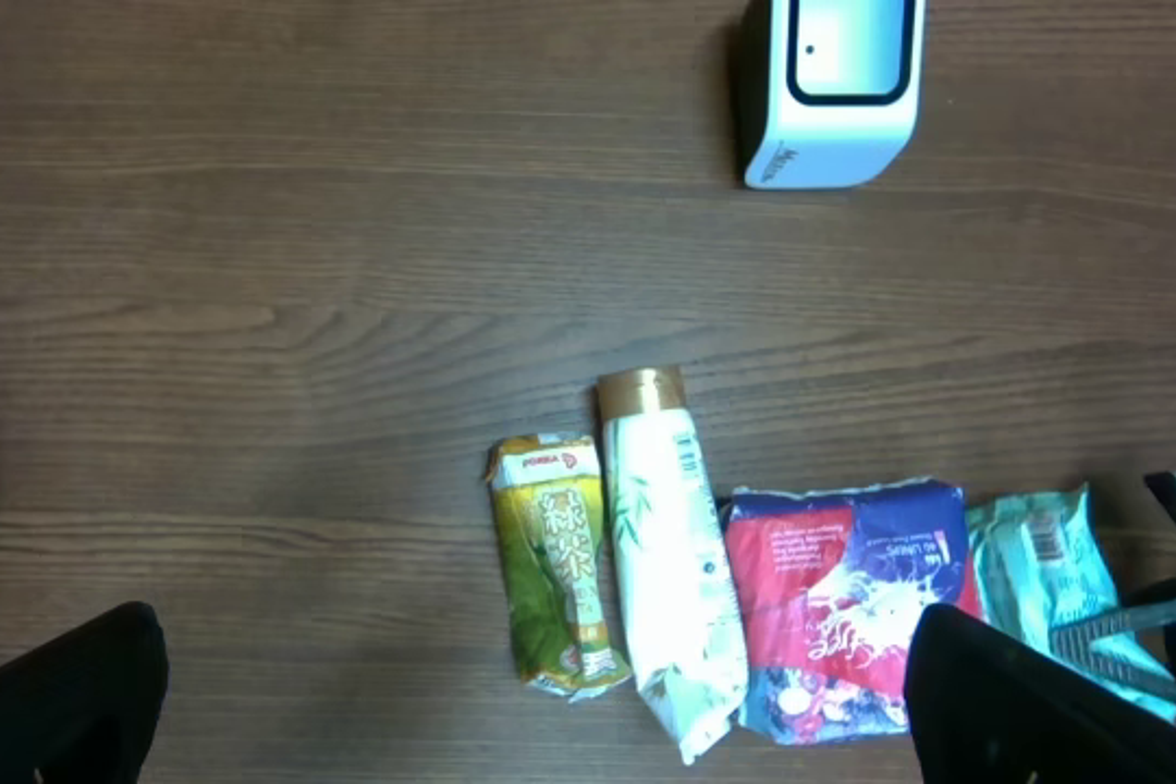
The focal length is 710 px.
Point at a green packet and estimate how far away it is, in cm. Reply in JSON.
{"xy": [547, 475], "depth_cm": 37.1}
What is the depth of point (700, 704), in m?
0.36
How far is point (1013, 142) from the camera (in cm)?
47.4
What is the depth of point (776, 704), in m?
0.35
